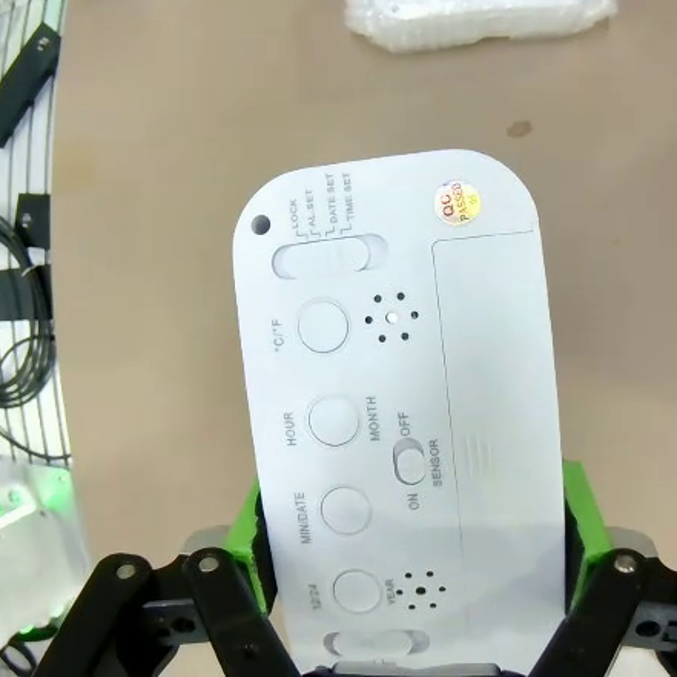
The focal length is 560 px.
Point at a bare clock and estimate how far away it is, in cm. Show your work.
Location: (395, 399)
Edges: (251, 435), (558, 402)
Apparent size = √((558 − 251)² + (435 − 402)²) = 309 px
Actual size ≈ 6.4 cm
Depth = focal length × actual size / apparent size = 560 × 6.4 / 309 = 11.6 cm
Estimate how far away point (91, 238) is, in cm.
37.8
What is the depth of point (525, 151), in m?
0.348
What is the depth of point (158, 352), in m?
0.380
